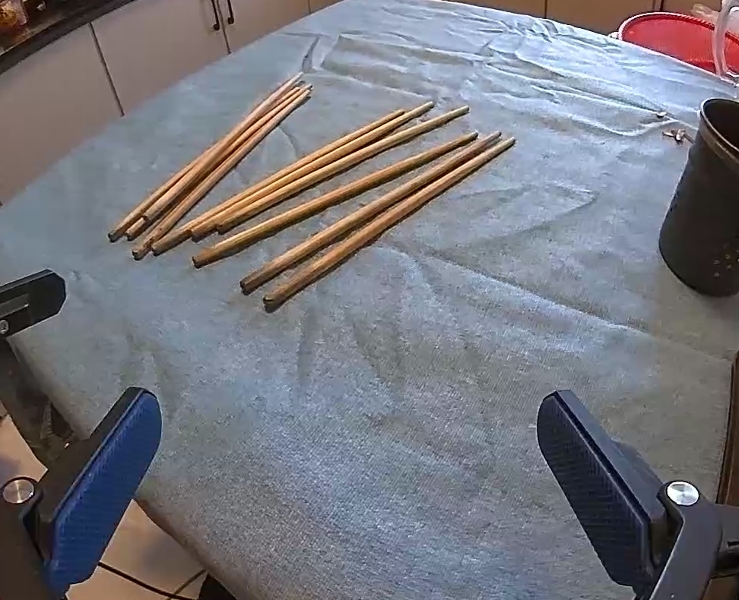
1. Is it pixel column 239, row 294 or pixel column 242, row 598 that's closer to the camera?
I'd say pixel column 242, row 598.
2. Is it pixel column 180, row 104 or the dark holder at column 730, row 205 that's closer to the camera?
I'd say the dark holder at column 730, row 205.
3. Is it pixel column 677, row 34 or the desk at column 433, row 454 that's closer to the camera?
I'd say the desk at column 433, row 454.
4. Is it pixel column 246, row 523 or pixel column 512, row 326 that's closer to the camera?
I'd say pixel column 246, row 523.
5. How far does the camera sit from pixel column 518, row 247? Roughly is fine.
Maybe 274 mm.
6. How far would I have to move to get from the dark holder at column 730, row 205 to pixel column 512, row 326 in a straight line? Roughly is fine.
It comes to 144 mm.
